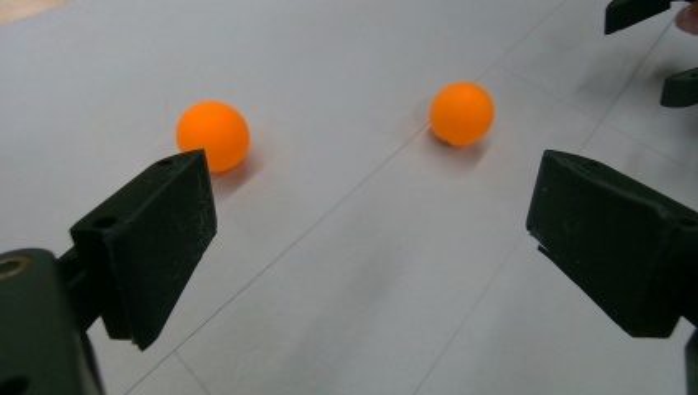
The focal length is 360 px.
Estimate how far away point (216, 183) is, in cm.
21.2
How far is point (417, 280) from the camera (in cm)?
18.8
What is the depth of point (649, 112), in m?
0.279
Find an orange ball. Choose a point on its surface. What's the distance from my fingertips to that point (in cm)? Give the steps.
Where the fingertips would meet: pixel (364, 182), depth ≈ 10.8 cm
Orange ball: pixel (211, 127), depth ≈ 19.3 cm
Ahead = object depth - fingertip depth = 19.3 - 10.8 = 8.5 cm
Right of the fingertips ≈ -7.9 cm
Down from the fingertips ≈ -3.3 cm
Distance = √(ahead² + right² + down²) = √(8.5² + (-7.9)² + (-3.3)²) = 12.1 cm
